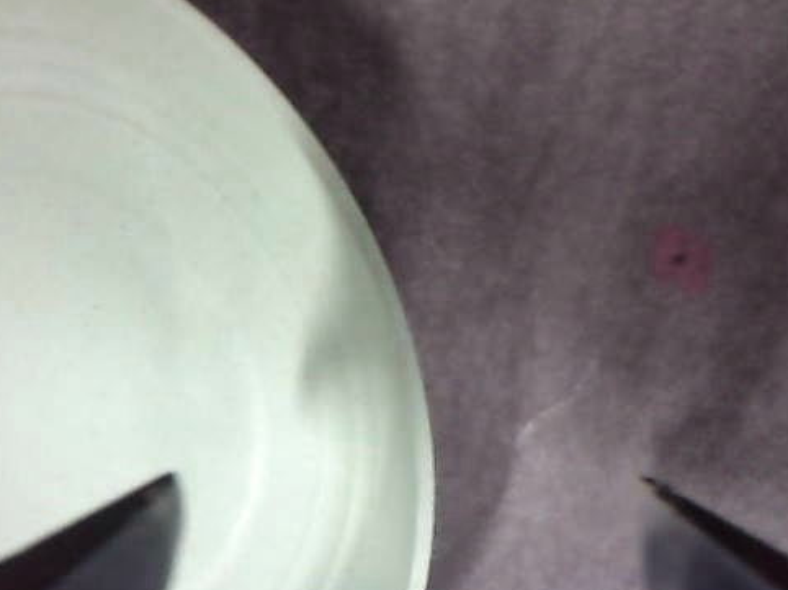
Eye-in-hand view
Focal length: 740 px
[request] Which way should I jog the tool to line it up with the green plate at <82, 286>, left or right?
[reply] Left
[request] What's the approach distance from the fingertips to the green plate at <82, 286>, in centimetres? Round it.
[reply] 5 centimetres
